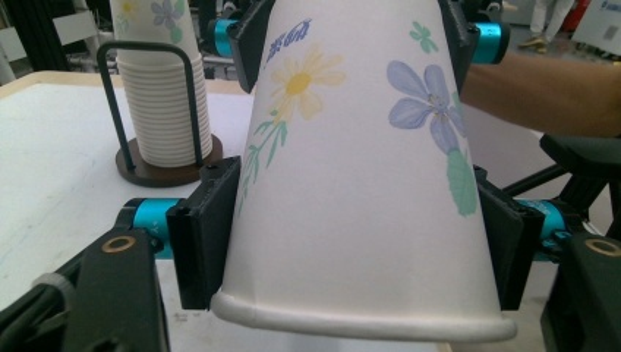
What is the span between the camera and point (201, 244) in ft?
0.240

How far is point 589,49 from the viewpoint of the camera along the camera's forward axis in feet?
11.841

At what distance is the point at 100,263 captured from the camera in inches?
2.38

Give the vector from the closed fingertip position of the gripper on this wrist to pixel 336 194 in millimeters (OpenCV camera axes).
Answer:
(-5, -4, -53)

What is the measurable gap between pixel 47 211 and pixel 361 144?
0.315 meters

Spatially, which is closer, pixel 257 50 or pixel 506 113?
pixel 257 50

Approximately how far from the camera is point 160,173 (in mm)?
307

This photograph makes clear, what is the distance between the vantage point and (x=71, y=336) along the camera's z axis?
1.78 inches

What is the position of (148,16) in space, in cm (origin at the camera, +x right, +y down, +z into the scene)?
(-12.7, -12.4, 24.7)

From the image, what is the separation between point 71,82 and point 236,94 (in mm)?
274

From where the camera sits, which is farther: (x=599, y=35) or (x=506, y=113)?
(x=599, y=35)

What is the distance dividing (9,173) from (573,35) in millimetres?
5068

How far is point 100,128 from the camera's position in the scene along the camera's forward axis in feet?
1.286

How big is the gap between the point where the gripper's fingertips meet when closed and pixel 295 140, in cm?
5.2

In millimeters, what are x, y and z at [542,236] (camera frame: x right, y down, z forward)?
(54, 14, 73)

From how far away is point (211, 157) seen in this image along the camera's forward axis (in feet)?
1.107

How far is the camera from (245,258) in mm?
63

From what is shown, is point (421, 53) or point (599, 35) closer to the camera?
point (421, 53)

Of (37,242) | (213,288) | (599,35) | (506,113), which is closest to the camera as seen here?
(213,288)

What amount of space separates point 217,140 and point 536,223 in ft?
1.112

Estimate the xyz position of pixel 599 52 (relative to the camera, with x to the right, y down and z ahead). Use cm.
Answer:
(322.9, -138.4, 353.2)

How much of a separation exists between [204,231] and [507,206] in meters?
0.071

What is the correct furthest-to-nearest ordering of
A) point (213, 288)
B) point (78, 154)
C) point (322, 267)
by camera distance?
point (78, 154), point (213, 288), point (322, 267)

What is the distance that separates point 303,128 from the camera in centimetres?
6.5

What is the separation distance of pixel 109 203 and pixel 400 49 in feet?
0.978

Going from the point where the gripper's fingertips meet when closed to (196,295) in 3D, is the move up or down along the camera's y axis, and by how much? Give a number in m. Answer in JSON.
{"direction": "down", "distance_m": 0.021}

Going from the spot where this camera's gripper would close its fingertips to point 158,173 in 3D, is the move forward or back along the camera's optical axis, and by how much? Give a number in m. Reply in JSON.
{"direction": "forward", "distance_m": 0.193}
